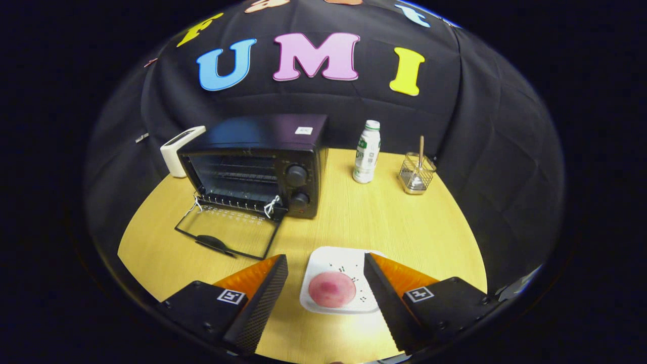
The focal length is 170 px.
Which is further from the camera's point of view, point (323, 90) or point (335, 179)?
point (323, 90)

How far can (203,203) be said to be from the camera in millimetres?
340

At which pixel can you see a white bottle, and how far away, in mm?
(367, 151), 416 mm

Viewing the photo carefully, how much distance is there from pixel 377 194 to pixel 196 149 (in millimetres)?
461

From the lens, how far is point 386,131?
2.375 feet

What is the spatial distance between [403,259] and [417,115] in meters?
0.743

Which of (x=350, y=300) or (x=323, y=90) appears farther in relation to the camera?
(x=323, y=90)

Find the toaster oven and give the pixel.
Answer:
(263, 162)

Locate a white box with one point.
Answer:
(173, 161)

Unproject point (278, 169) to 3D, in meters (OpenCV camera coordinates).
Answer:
(-0.083, -0.038, 0.271)

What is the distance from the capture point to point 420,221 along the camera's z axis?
36.0 centimetres

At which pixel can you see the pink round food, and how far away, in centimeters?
(332, 288), 22.5 centimeters

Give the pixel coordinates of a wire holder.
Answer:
[416,174]

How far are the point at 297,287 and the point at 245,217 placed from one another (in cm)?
21.9

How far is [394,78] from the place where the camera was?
527 mm

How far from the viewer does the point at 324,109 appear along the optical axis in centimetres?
64.9

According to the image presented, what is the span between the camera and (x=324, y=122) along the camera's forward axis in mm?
357

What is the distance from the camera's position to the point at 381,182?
0.486 m

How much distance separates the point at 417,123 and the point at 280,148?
2.462 ft

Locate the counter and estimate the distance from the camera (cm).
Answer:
[383,223], 35.9 cm

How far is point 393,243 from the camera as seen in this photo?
0.312m

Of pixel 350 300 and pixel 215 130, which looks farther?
pixel 215 130

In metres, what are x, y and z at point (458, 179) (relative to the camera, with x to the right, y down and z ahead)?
(0.721, -0.060, 0.700)
